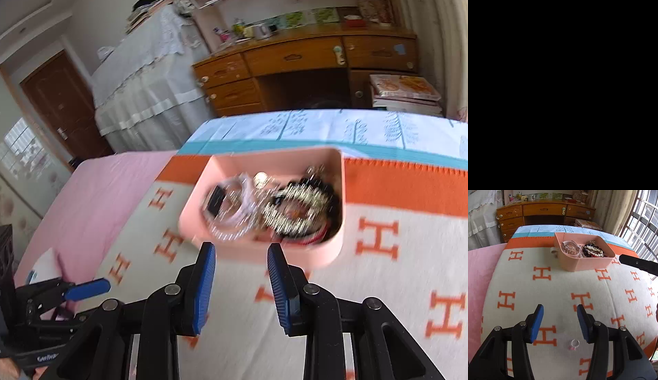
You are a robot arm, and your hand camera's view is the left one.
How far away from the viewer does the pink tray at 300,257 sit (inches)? ~6.4 in.
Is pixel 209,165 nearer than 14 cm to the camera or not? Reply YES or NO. NO.
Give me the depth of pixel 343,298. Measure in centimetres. ~15.0 cm.
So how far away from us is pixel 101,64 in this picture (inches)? ~61.5 in.
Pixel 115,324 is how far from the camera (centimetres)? ~5.5 cm.
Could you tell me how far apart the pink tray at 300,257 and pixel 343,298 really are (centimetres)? ~5.9 cm.
